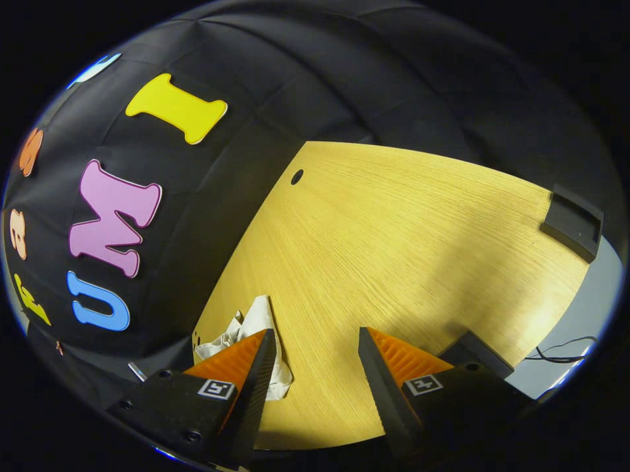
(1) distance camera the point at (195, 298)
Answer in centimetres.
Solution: 68.7 centimetres.
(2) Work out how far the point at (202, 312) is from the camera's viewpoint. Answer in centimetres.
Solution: 74.8 centimetres.
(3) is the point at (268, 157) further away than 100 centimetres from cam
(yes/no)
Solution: No.
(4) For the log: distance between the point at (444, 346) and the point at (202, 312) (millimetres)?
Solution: 890 millimetres.
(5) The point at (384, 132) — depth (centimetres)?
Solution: 57.0 centimetres.
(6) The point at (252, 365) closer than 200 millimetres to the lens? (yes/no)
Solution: Yes.
